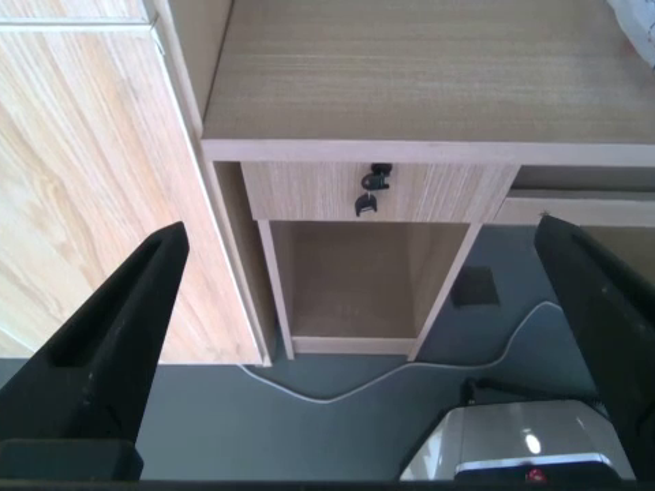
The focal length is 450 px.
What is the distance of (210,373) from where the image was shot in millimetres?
1009

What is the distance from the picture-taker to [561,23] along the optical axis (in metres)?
0.54

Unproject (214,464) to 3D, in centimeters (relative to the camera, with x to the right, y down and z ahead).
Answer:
(-23.1, 45.1, 90.7)

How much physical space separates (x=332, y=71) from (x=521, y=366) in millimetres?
858

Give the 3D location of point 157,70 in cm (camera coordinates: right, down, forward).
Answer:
(-13.7, -14.1, 36.0)

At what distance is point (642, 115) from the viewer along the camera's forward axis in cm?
45.6

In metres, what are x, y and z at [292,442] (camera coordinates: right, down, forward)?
(-0.073, 0.416, 0.935)

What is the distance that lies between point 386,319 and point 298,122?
62.7 centimetres

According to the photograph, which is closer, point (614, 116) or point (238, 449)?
point (614, 116)

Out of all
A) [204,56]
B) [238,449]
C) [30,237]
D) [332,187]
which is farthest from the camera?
[238,449]

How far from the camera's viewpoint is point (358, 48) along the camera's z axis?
0.49m

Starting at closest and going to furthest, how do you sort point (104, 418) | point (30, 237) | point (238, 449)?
point (104, 418), point (30, 237), point (238, 449)

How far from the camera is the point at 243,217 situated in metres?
0.61

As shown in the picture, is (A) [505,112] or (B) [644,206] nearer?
(A) [505,112]

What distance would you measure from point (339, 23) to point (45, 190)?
38.0 centimetres

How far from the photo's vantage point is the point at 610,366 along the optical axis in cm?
10.0

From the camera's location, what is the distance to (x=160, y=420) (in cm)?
94.9

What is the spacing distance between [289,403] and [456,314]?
456 mm

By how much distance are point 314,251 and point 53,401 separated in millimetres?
980

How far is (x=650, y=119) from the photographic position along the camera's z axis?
0.45m

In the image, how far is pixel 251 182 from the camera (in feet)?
1.62

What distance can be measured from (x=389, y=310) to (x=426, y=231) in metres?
0.21

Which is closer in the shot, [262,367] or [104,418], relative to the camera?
[104,418]
